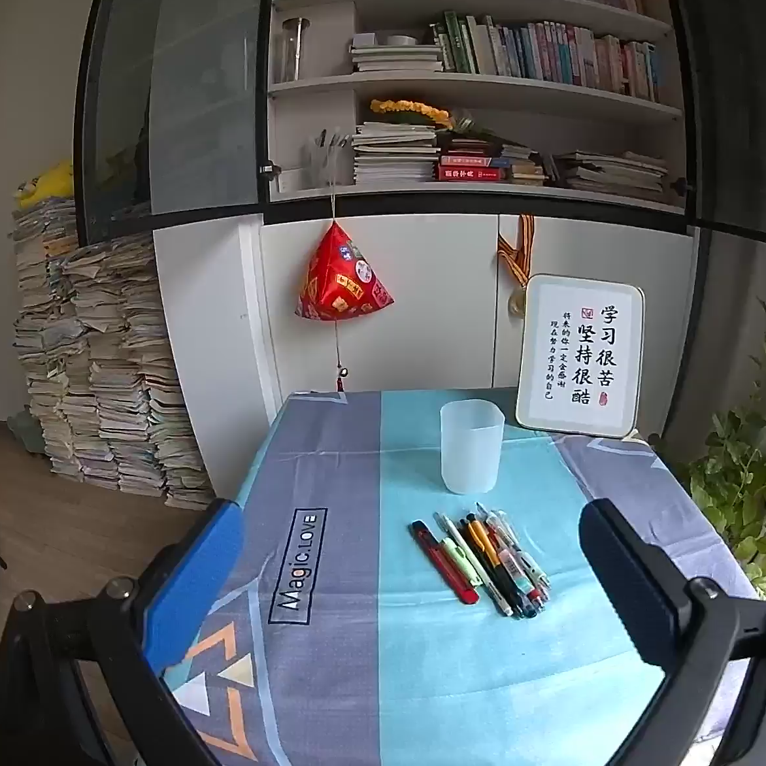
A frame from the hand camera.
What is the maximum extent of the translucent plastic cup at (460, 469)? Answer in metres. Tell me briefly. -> 0.115 meters, roughly.
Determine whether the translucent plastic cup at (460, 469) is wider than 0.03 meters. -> yes
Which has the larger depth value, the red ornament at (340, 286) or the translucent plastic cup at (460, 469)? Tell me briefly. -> The red ornament, by depth.
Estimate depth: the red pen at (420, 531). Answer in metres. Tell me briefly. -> Approximately 0.411 meters.
